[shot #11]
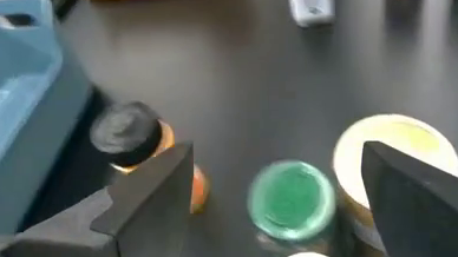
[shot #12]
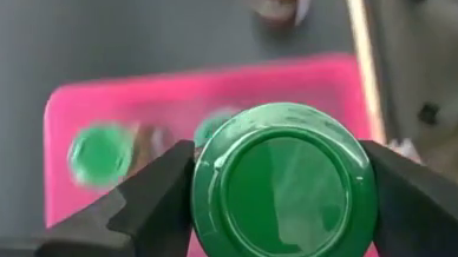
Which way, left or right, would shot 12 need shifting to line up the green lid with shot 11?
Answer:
right
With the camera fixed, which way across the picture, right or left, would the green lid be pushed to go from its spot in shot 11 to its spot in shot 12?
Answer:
left
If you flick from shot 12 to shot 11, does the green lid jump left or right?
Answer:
right
